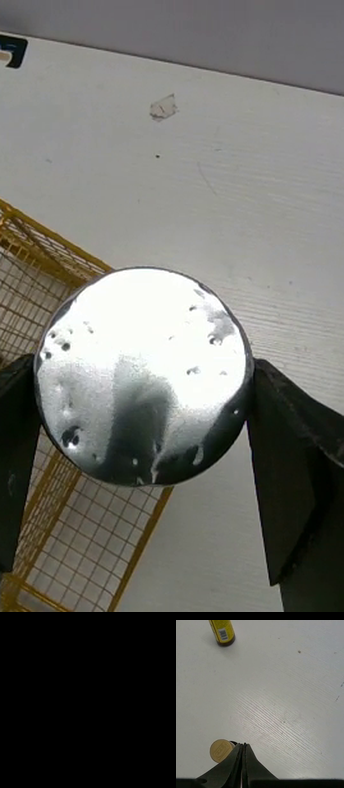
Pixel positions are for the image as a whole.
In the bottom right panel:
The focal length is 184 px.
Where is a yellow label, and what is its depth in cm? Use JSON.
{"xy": [221, 629], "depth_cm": 36.2}
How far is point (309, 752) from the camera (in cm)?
34.6
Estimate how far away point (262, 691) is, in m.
0.381
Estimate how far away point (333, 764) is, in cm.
33.7
